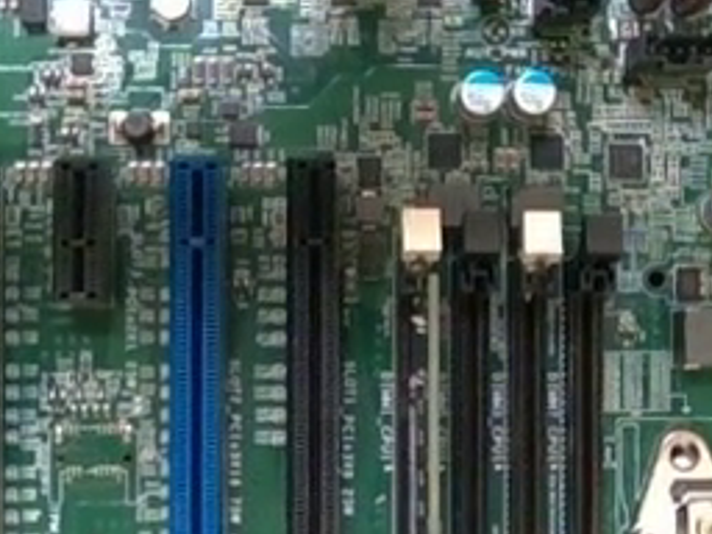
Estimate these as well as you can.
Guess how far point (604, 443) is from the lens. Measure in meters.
0.200 m.
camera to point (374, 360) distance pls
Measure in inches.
7.8 in.
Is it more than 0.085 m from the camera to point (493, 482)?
Yes.
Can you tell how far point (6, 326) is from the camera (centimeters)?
19.8 cm.
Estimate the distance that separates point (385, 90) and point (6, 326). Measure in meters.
0.081 m.
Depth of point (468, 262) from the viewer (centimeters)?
18.7 cm.
